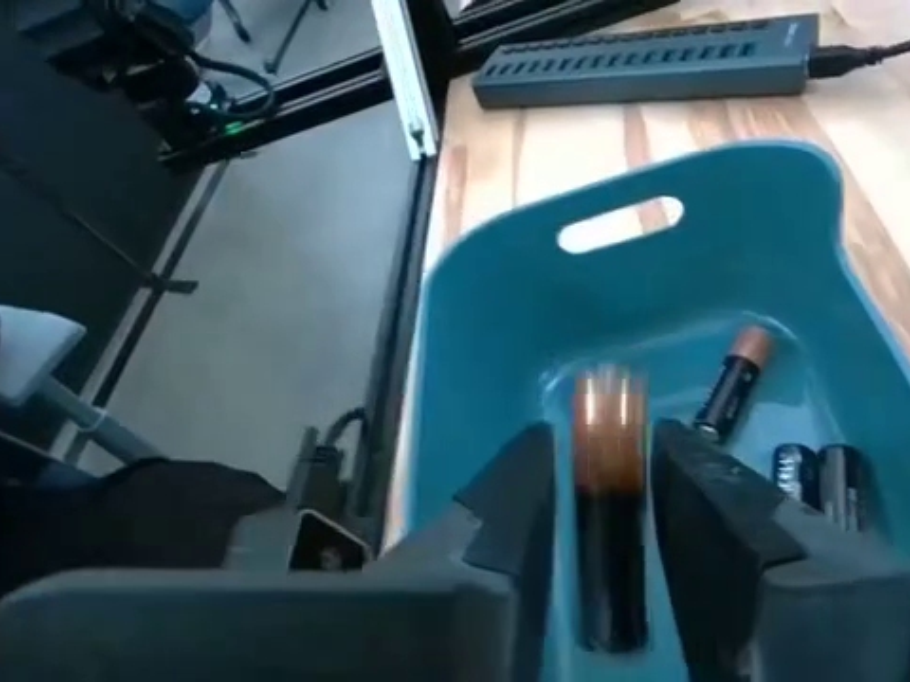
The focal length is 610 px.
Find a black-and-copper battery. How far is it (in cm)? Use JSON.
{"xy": [615, 609], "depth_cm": 10.0}
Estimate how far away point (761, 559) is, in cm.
6.1
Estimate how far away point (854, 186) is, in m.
0.293
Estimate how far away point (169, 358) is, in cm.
161.9
